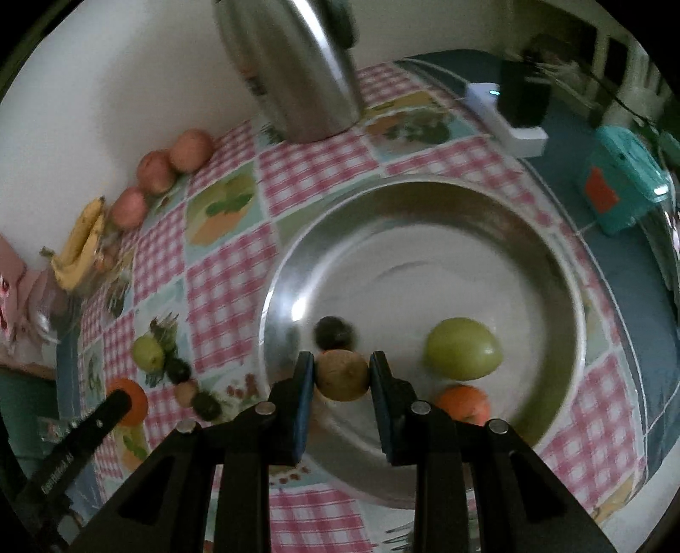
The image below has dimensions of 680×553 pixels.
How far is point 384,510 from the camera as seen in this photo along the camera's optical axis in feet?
0.458

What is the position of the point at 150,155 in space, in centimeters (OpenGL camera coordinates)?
(-30.8, 22.4, -30.0)

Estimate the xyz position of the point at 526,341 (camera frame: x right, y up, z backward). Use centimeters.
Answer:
(13.3, -3.5, -14.8)

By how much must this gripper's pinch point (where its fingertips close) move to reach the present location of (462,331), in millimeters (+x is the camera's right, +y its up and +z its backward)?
(71, 14, -9)

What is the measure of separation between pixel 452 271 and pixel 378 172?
0.117 metres

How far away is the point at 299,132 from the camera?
10.19 inches

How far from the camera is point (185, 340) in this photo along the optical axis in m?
0.238

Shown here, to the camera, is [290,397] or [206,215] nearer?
[290,397]

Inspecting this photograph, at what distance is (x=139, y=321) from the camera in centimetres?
27.3

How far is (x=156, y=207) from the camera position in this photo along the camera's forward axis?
34.5 cm

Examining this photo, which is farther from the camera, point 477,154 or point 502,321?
point 477,154

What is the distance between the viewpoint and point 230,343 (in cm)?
22.0

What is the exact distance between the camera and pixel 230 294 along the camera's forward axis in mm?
235

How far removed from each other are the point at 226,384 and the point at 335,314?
11.8 cm

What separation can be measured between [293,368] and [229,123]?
39.8 cm

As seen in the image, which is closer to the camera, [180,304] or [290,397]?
[290,397]

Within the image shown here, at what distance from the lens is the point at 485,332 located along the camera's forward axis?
0.137m

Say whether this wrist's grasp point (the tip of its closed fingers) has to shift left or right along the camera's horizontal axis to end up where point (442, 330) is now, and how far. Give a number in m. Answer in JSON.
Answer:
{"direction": "right", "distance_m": 0.060}

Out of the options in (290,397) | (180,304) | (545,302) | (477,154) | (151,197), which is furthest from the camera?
(151,197)

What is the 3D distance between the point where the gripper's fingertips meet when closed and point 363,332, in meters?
0.063

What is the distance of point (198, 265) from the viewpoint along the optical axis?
0.856 ft

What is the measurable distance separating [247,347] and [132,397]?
110 mm

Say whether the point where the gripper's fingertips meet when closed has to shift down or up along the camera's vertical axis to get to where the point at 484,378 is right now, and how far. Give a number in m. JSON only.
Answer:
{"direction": "down", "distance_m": 0.023}

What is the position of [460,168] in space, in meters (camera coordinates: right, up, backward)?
(0.114, 0.116, -0.206)

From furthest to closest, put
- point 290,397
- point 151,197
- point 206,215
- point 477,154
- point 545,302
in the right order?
point 151,197 > point 206,215 > point 477,154 > point 545,302 > point 290,397

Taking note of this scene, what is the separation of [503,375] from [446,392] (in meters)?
0.047

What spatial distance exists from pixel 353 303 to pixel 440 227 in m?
0.091
